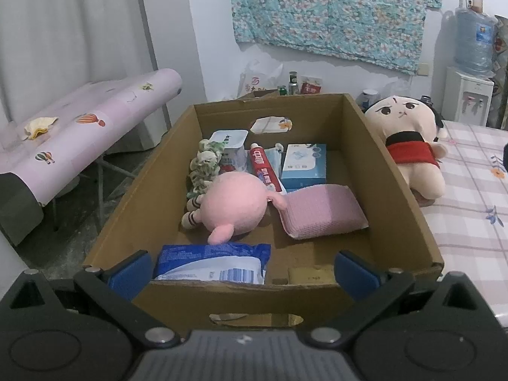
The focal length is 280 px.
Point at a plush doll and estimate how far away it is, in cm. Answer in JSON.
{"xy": [233, 204], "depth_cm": 29.8}
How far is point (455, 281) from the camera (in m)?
0.073
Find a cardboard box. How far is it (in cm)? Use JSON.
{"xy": [399, 238], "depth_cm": 22.0}
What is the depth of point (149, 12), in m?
1.184
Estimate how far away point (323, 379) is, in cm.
4.5
